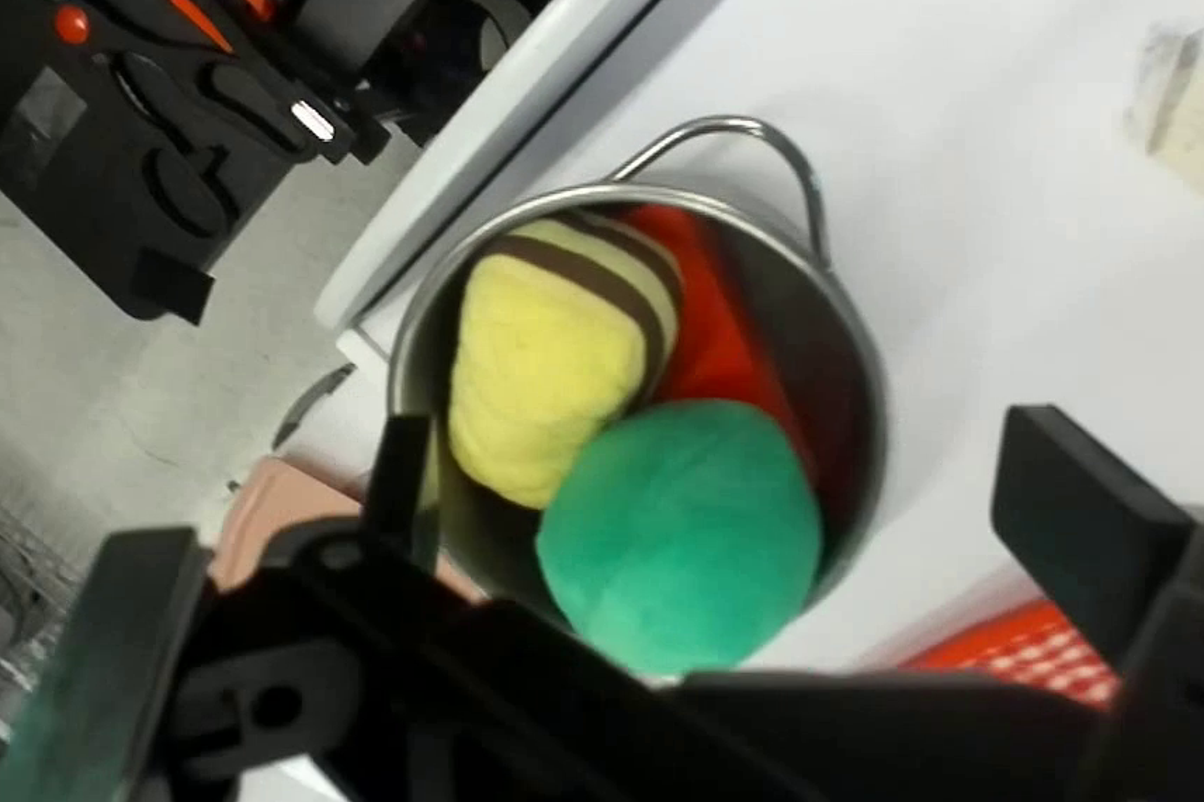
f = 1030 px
how wide would u say the yellow plush is
(A) 3 inches (B) 2 inches
B
Next: overall length of the yellow plush.
(A) 5 inches (B) 3 inches (C) 8 inches (D) 13 inches
B
Using depth, how far is the silver pot @ x=822, y=350 from the yellow plush @ x=572, y=290?
(A) 3 inches (B) 1 inch
A
